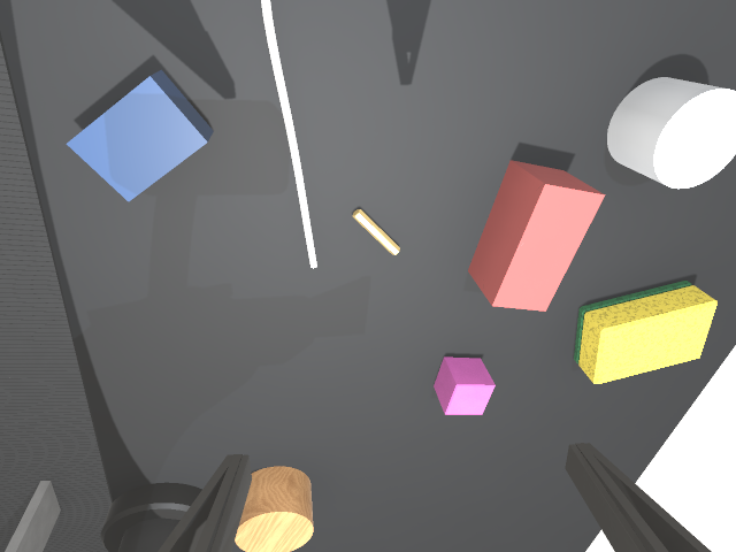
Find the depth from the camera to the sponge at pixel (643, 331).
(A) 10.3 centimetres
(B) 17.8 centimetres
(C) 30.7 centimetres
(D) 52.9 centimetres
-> C
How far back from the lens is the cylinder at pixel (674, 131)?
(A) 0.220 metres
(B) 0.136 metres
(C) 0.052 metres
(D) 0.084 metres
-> A
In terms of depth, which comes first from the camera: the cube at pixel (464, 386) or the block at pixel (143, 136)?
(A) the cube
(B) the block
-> B
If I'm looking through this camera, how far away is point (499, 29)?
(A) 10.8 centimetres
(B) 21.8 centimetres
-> B
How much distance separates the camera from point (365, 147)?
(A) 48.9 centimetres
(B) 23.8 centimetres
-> B
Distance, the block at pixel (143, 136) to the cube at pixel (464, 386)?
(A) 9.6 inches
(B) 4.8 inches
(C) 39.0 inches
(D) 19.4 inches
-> A
